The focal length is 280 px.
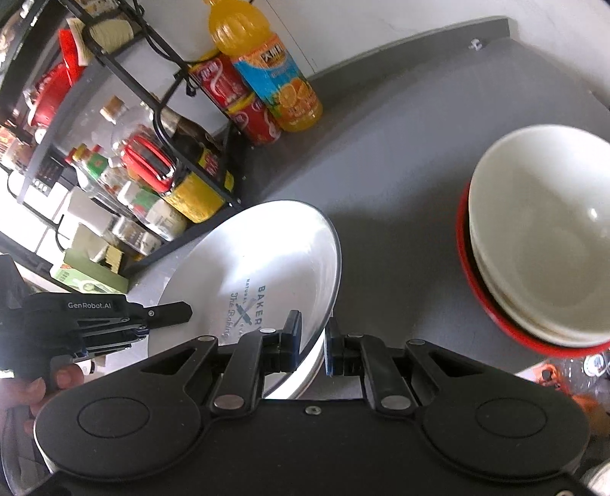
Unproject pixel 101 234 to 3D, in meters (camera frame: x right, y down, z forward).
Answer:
(-0.390, -0.033, 0.413)

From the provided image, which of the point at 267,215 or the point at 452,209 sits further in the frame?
the point at 452,209

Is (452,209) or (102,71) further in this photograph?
(102,71)

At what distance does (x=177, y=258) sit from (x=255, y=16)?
39.6 cm

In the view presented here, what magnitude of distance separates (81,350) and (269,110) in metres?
0.42

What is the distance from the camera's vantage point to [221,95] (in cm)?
37.9

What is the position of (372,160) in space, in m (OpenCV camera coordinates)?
(0.073, -0.117, 0.340)

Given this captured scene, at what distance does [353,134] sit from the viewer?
38.0 centimetres

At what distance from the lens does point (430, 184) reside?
0.940 feet

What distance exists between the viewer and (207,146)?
0.40 m

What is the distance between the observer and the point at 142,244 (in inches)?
17.59

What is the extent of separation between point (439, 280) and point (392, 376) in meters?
0.20

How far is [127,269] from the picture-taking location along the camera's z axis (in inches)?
19.54

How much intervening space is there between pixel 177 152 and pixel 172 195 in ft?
0.25

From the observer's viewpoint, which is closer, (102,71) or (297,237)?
(297,237)

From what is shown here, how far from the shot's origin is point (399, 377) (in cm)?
6.7

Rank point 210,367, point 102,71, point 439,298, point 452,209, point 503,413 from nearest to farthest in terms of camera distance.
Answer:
point 503,413, point 210,367, point 439,298, point 452,209, point 102,71

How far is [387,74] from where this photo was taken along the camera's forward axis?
417mm

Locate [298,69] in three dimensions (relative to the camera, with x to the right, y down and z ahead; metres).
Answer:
(-0.024, -0.275, 0.364)

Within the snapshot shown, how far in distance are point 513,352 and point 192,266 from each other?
274 mm

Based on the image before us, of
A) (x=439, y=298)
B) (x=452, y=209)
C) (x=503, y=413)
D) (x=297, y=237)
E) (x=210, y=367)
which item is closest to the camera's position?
(x=503, y=413)

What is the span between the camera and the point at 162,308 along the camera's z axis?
0.19 metres

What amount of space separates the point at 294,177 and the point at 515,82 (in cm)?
37.7
